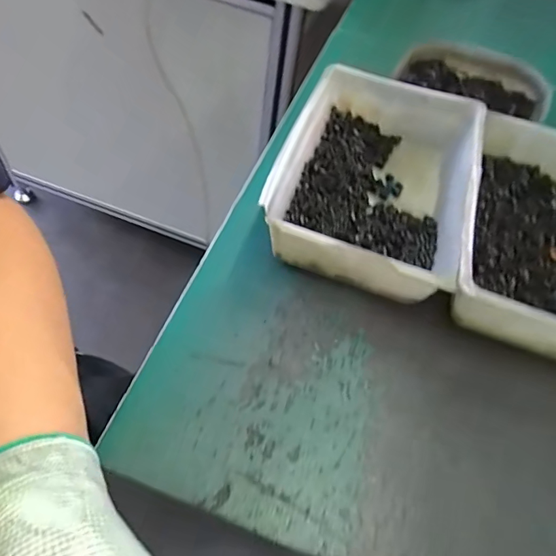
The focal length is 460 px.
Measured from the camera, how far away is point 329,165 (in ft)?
1.245

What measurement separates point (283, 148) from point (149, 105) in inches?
24.93

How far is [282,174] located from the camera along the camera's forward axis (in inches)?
13.34

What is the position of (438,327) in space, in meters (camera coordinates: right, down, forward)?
(0.111, 0.034, 0.315)

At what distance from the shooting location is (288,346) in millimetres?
305

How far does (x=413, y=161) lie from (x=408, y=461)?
260 mm

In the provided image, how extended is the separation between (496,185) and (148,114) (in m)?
0.723

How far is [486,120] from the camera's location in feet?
1.246

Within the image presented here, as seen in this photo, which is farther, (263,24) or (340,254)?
(263,24)

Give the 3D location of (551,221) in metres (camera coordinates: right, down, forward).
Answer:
(0.223, -0.046, 0.372)

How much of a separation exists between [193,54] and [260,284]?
594 millimetres

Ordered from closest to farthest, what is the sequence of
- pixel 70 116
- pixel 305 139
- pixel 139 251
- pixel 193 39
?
pixel 305 139 < pixel 193 39 < pixel 70 116 < pixel 139 251

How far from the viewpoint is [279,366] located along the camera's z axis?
0.296 metres

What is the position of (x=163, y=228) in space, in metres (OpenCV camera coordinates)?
(-0.283, -0.123, 1.136)

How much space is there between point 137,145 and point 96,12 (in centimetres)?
27.6

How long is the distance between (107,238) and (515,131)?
3.615 feet

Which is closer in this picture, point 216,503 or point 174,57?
point 216,503

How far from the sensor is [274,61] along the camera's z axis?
2.430ft

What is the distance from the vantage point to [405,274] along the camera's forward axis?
0.285 m

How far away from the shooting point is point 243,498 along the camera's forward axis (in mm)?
249

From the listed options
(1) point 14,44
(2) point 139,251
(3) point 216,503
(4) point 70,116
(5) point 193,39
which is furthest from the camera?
(2) point 139,251

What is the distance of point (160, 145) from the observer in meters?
0.954

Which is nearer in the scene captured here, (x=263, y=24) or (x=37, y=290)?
(x=37, y=290)
